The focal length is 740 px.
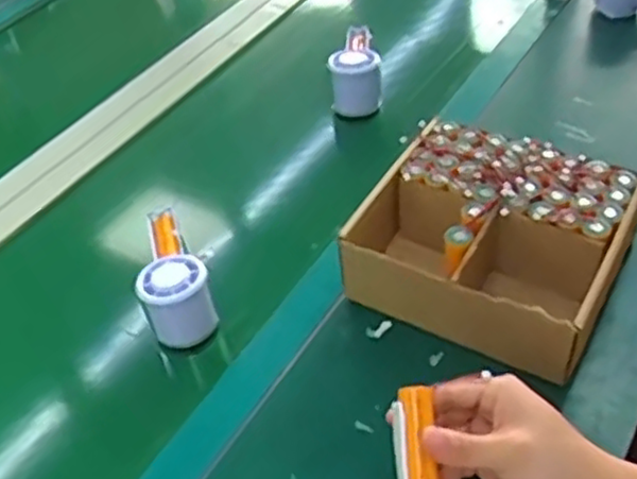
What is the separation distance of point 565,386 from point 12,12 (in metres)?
1.024

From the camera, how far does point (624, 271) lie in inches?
24.37

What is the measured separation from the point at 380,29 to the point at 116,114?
123.8cm

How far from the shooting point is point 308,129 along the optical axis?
2.987ft

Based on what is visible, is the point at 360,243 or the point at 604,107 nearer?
the point at 360,243

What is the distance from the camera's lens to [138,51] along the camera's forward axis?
1.591m

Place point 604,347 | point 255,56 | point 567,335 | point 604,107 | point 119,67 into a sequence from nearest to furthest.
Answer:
point 567,335, point 604,347, point 255,56, point 604,107, point 119,67

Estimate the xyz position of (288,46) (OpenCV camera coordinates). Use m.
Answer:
(-0.036, -0.229, 0.878)

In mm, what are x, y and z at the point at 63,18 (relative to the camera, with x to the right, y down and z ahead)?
(-528, -457, 1529)

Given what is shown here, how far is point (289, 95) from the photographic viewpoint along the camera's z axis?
88.6 centimetres

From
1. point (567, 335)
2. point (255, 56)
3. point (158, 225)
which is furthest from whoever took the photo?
point (255, 56)

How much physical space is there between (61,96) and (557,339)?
1382 millimetres

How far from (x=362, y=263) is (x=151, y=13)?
1128 millimetres

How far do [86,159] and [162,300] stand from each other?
1.100ft

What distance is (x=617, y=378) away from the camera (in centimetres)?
55.6

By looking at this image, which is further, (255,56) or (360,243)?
(255,56)

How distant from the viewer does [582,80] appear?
3.118 feet

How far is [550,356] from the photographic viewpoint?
53.4 cm

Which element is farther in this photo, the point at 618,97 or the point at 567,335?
the point at 618,97

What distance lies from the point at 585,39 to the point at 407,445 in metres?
0.685

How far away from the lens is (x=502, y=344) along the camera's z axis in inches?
21.78

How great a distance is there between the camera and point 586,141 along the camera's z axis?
2.516ft

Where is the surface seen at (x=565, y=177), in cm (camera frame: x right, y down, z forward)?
(20.1, -5.0, 60.5)
